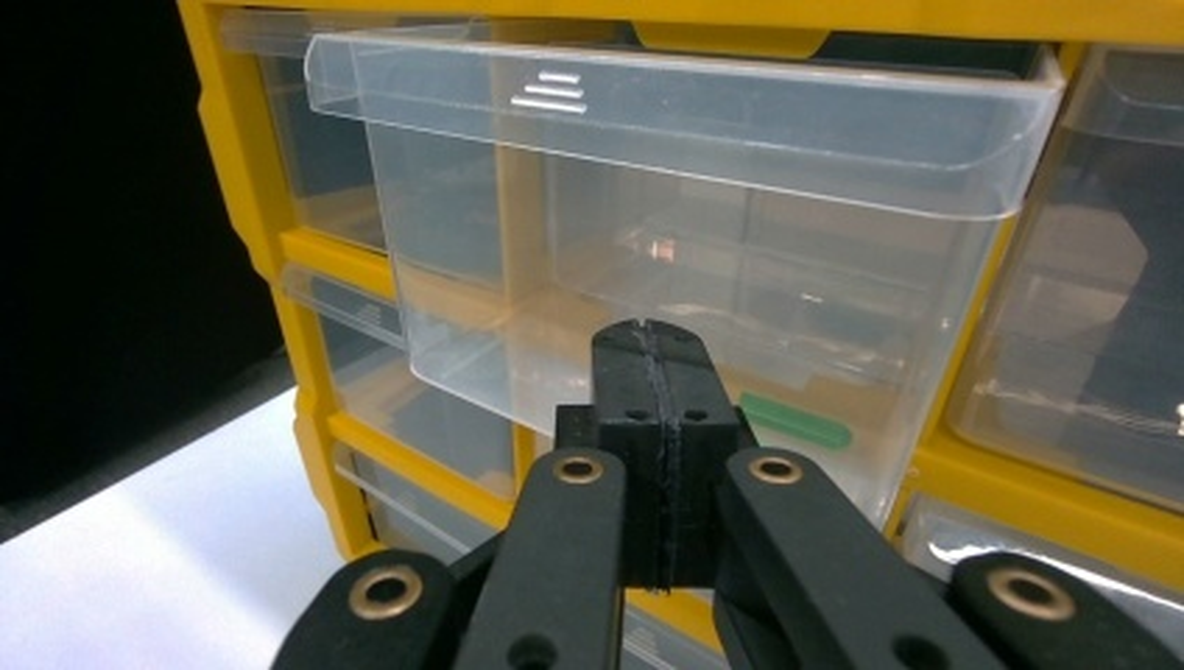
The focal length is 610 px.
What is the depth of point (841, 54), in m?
0.114
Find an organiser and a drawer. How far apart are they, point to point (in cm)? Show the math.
Organiser: at (1068, 400), depth ≈ 12.2 cm
Drawer: at (459, 434), depth ≈ 24.7 cm
Gap in the image plane ≈ 15.2 cm
Depth gap = 24.7 - 12.2 = 12.5 cm
Distance = √(gap in the image plane² + depth gap²) = √(15.2² + 12.5²) = 19.7 cm
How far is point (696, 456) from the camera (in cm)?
8.5
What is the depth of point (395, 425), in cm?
27.3
